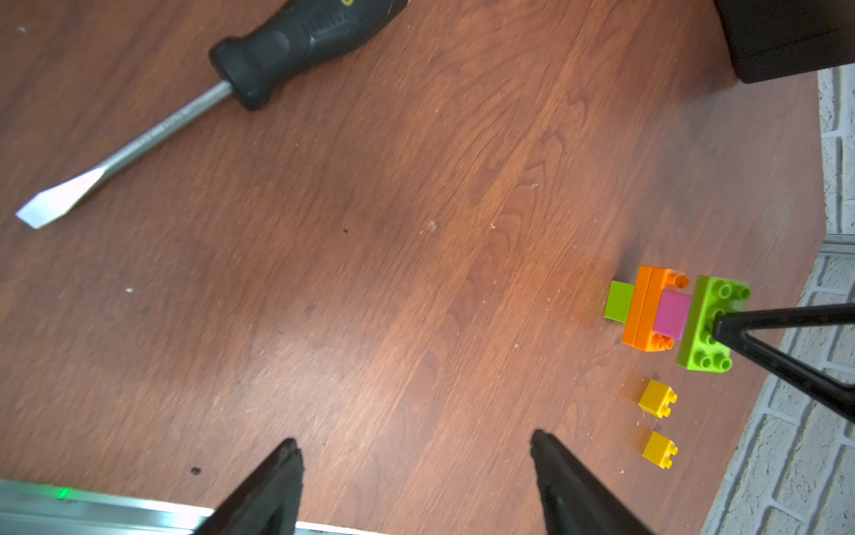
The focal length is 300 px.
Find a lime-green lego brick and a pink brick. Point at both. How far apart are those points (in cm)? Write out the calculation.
Lime-green lego brick: pixel (719, 296), depth ≈ 22.7 cm
Pink brick: pixel (672, 313), depth ≈ 23.7 cm
Gap in the image plane ≈ 3.1 cm
Depth gap = 23.7 - 22.7 = 1.0 cm
Total distance = √(gap in the image plane² + depth gap²) = √(3.1² + 1.0²) = 3.3 cm
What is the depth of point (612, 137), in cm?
23.6
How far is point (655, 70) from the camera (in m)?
0.248
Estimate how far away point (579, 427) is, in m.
0.281
